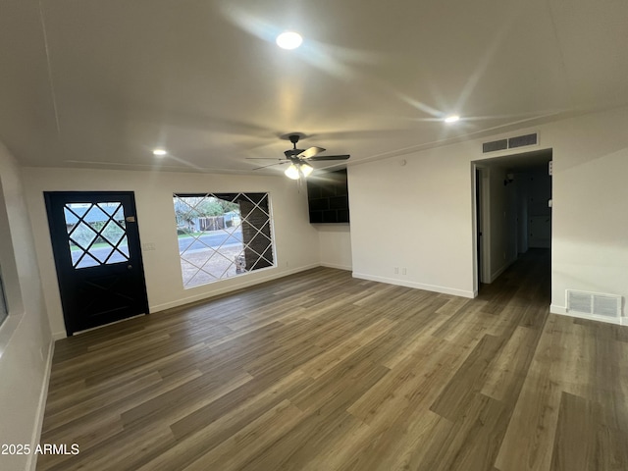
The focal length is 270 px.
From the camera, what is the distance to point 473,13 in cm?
129

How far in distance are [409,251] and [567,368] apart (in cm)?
264

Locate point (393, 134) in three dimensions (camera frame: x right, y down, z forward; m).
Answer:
(1.01, -1.27, 3.37)

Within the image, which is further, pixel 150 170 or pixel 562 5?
pixel 150 170

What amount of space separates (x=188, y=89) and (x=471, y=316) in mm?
3989

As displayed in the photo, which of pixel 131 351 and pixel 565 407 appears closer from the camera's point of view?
pixel 565 407

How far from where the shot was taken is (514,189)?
20.7 feet

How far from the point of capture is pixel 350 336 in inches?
126

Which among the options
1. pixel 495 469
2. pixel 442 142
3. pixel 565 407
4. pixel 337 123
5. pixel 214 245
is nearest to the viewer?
pixel 495 469

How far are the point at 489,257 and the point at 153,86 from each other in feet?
18.0

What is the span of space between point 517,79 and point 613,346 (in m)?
2.75

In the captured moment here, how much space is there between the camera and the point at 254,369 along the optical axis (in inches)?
105

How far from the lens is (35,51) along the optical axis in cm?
134

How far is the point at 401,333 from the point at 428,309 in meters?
0.87

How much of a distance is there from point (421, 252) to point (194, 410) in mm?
3927

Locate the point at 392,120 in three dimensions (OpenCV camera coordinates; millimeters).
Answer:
(820, -1212, 2795)

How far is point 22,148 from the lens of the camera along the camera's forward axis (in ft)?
9.26

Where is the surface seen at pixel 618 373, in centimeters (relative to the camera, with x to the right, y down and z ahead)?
(257, 116, 224)

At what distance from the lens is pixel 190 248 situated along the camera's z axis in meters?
5.28

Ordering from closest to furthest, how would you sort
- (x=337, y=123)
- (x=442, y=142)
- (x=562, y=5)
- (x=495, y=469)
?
(x=562, y=5)
(x=495, y=469)
(x=337, y=123)
(x=442, y=142)

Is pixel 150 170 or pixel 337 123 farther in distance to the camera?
pixel 150 170

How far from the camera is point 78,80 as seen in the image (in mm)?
1656

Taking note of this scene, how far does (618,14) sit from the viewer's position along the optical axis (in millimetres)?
1351
